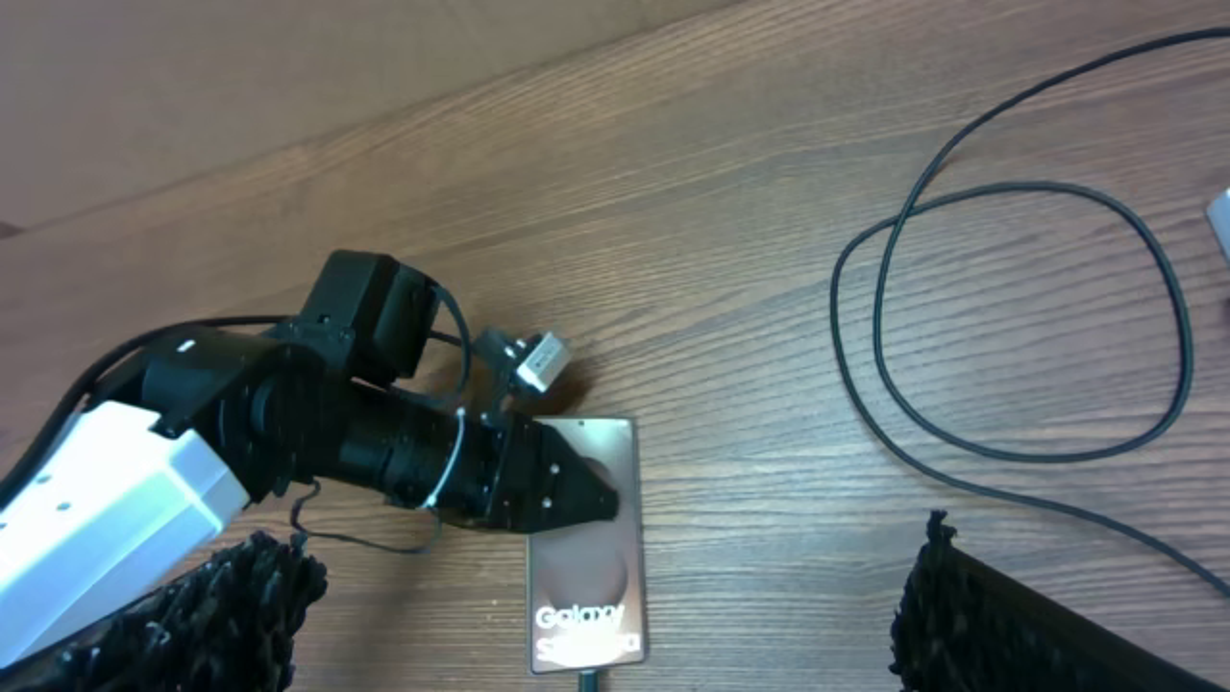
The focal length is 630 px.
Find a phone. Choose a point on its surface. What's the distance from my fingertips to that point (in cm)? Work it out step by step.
Where the fingertips would meet: pixel (607, 572), depth ≈ 9.5 cm
Phone: pixel (587, 558), depth ≈ 44.1 cm
Forward = object depth - fingertip depth = 44.1 - 9.5 = 34.6 cm
Right of the fingertips ≈ -1.5 cm
Down from the fingertips ≈ 11.7 cm
Distance = √(forward² + right² + down²) = √(34.6² + (-1.5)² + 11.7²) = 36.6 cm
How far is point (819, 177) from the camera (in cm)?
46.1
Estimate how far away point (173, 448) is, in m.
0.236
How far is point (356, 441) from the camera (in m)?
0.320
